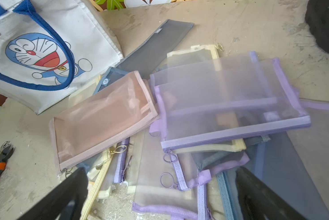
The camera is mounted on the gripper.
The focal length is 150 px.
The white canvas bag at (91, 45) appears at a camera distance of 39.9cm.
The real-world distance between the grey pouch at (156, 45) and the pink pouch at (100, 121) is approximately 25.0cm.
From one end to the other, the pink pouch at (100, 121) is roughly 22.0cm.
